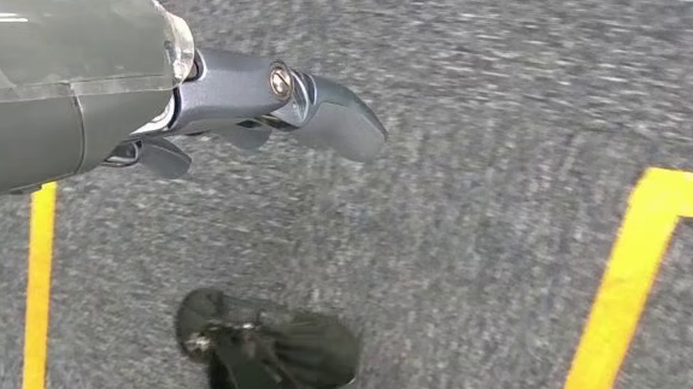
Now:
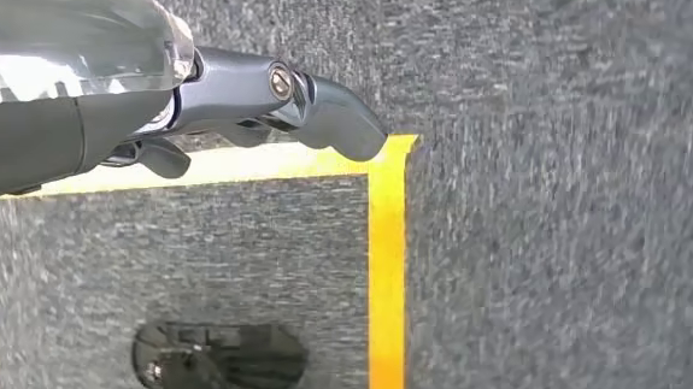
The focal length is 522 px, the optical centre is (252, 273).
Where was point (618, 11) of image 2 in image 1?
out of view
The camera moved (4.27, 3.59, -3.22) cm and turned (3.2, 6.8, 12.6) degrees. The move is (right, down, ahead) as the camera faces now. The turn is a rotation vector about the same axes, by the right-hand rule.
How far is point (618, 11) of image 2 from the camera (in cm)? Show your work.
In image 1: out of view, so can't triangulate
Estimated depth ≈ 43.1 cm
